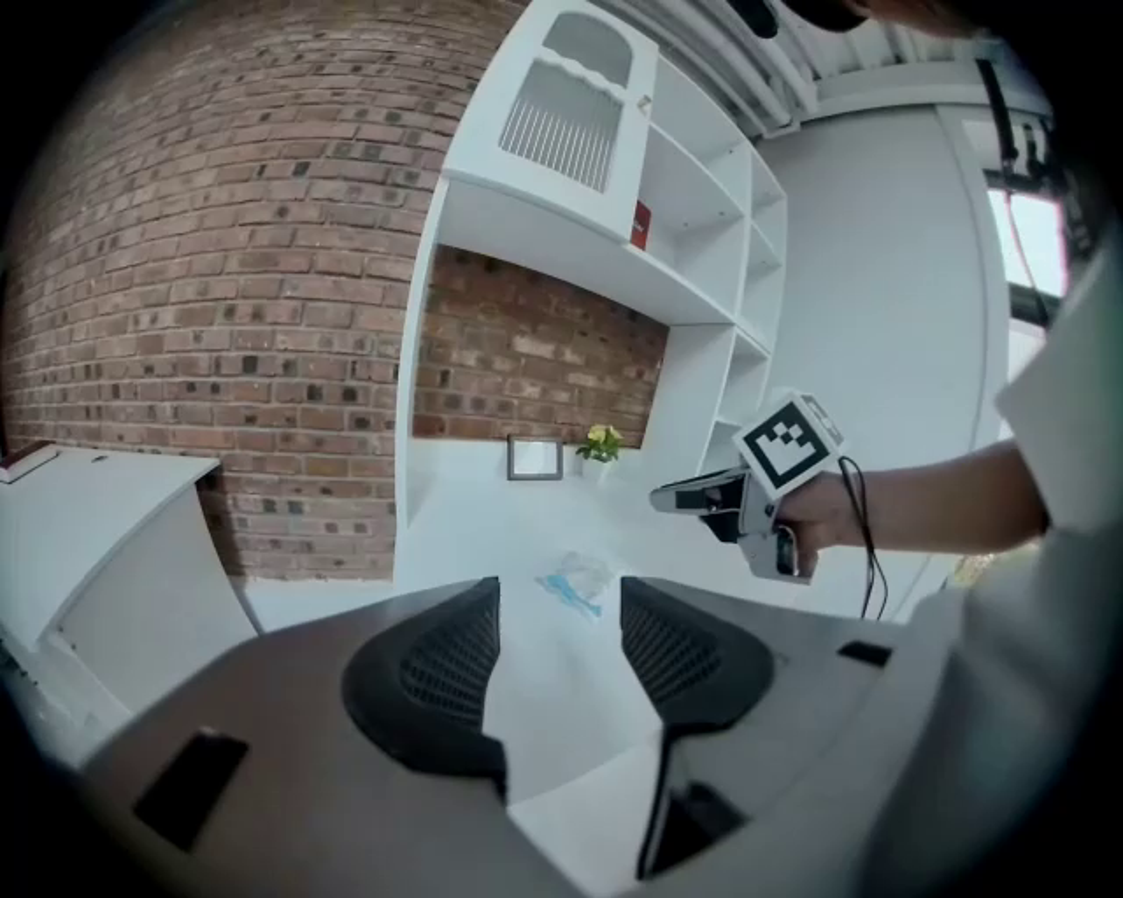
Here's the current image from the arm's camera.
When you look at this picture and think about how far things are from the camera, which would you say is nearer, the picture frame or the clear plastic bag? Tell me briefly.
The clear plastic bag, by the look of it.

